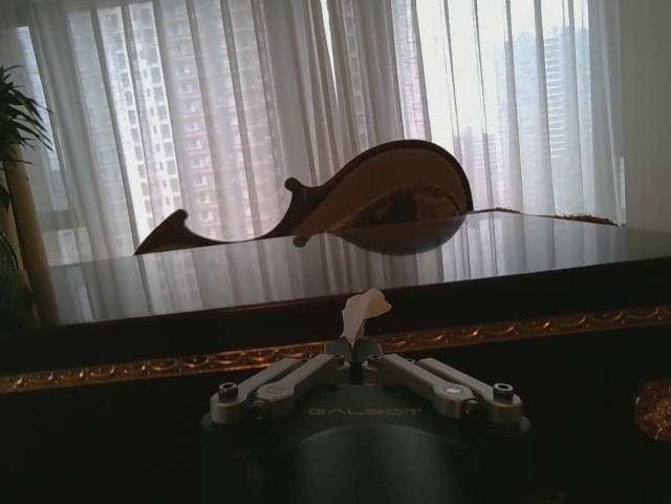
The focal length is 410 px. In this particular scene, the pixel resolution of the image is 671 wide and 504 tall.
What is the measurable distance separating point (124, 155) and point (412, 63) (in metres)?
1.835

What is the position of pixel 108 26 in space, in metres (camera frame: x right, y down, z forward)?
(-1.320, -1.354, 2.407)

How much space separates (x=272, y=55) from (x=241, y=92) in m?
0.285

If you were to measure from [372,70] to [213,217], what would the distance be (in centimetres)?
131.3

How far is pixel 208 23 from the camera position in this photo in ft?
7.860

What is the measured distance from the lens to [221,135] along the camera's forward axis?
2.477 metres

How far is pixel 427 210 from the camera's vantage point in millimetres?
1614

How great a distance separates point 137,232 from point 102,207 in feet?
0.897

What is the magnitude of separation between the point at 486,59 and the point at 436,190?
1.283m

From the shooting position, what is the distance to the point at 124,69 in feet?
7.994

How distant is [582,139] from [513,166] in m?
0.448

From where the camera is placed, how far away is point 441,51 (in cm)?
242.1

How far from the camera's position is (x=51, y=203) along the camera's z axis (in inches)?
101.72

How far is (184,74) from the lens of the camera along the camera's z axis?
2433mm

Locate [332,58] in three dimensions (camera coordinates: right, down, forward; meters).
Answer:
(0.010, -1.171, 2.431)

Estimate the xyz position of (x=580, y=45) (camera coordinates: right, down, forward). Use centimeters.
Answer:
(147.0, -123.7, 240.0)

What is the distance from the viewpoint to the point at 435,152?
6.126 ft

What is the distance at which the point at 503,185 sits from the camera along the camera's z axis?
248.9 cm
